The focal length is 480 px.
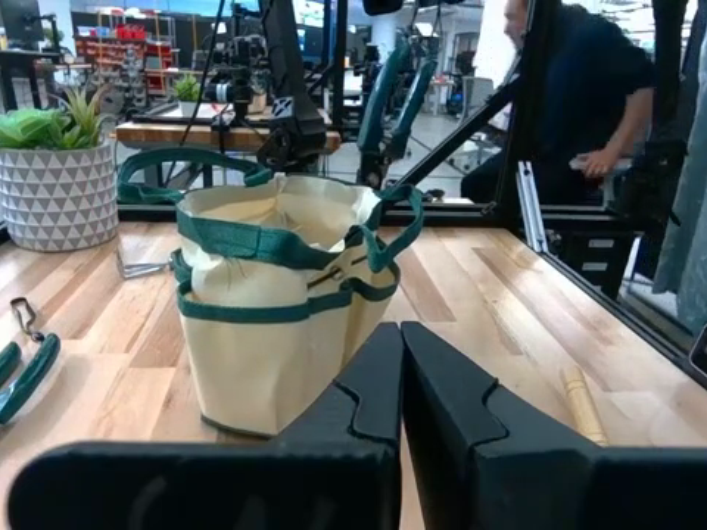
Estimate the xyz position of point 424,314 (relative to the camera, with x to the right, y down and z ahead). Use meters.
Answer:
(0.076, 0.053, 0.510)

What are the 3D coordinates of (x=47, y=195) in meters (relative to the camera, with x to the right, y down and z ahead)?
(-0.368, -0.084, 0.570)

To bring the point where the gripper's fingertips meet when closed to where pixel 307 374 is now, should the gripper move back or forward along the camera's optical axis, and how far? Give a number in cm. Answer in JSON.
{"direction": "forward", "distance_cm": 18.7}

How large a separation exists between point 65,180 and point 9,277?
13.0 cm

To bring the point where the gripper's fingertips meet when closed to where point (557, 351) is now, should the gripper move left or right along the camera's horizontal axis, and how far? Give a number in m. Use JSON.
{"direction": "right", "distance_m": 0.186}

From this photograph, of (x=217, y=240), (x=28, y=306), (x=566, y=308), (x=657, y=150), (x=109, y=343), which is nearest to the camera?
(x=217, y=240)

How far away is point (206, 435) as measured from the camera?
1.076 feet

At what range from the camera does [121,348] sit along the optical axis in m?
0.419

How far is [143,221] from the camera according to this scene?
0.728 metres

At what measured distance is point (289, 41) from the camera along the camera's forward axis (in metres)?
0.671

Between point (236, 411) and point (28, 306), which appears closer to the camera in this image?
point (236, 411)

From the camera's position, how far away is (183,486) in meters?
0.035

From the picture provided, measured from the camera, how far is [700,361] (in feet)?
1.369

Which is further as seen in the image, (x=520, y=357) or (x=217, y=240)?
(x=520, y=357)

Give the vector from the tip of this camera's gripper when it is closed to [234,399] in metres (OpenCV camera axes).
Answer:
(-0.087, 0.067, 0.198)

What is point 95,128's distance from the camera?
0.612 metres

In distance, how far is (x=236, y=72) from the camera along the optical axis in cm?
169.6

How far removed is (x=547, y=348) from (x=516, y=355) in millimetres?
38

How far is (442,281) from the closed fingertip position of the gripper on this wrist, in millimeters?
491

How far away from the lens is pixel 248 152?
68.96 inches

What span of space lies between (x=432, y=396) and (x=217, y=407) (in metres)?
0.275

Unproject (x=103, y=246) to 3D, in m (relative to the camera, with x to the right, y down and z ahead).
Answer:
(-0.332, -0.024, 0.631)

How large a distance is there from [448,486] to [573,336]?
1.536 feet

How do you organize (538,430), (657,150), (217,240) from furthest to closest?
(657,150), (217,240), (538,430)

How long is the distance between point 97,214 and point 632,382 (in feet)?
2.079

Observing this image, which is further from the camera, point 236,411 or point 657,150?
point 657,150

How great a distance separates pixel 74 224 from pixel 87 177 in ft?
0.202
